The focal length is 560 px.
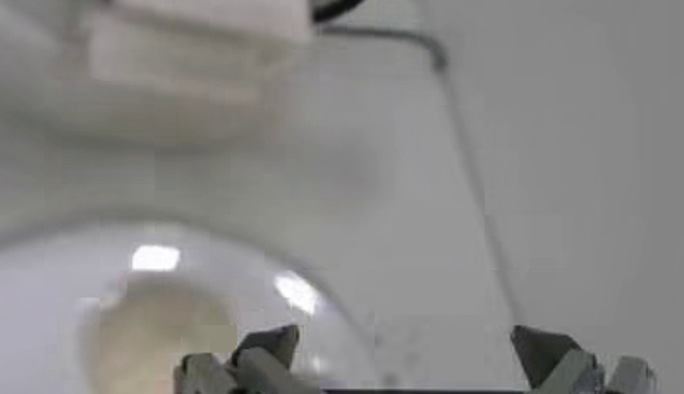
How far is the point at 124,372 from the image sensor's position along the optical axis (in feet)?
1.072

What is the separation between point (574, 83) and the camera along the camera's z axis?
48.9cm

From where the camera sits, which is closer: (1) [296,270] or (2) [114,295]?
(2) [114,295]

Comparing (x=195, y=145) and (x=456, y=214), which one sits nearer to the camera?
(x=195, y=145)

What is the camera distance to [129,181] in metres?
0.366

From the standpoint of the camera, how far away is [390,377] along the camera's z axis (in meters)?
0.393

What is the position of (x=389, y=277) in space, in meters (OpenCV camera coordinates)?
(0.036, 0.061, 0.422)

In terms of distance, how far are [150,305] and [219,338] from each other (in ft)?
0.150

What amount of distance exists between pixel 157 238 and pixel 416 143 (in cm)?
22.7

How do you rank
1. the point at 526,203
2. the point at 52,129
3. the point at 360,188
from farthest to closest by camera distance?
1. the point at 526,203
2. the point at 360,188
3. the point at 52,129

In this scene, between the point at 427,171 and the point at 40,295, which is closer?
the point at 40,295

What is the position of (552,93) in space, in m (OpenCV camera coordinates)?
(0.197, -0.096, 0.513)

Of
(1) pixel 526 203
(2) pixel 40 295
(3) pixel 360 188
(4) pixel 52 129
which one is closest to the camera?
(2) pixel 40 295

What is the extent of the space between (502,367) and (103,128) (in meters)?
0.340

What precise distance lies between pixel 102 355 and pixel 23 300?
5.1 centimetres

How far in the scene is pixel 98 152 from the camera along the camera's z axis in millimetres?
366

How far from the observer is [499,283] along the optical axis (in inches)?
18.30

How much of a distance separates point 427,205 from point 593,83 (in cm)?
18.1

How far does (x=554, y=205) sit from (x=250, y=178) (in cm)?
28.2

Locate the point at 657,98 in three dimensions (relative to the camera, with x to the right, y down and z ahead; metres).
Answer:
(0.241, -0.075, 0.412)

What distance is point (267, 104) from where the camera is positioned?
1.409 ft

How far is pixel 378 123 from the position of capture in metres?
0.467

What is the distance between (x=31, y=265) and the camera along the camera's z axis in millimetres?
317
